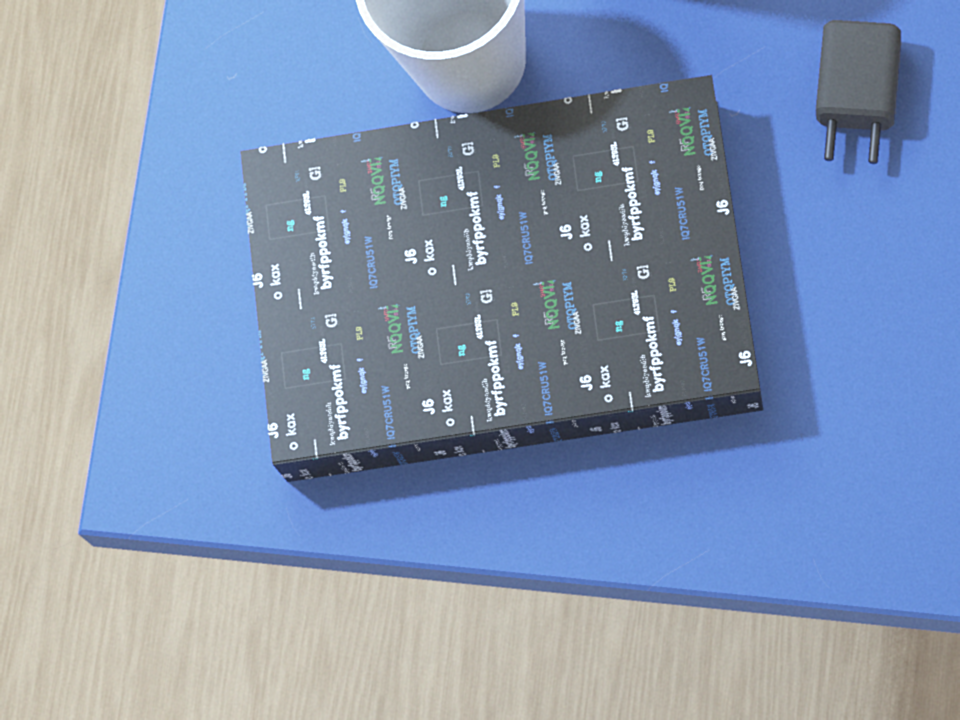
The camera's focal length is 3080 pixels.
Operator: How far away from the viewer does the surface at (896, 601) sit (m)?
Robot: 1.28 metres
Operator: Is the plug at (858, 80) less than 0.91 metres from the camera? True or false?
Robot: false
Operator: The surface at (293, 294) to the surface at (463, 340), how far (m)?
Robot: 0.08 metres
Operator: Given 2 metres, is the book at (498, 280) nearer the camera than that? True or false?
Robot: true
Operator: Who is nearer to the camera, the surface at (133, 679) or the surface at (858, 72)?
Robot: the surface at (858, 72)
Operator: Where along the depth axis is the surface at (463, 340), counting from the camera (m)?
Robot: 1.31 metres
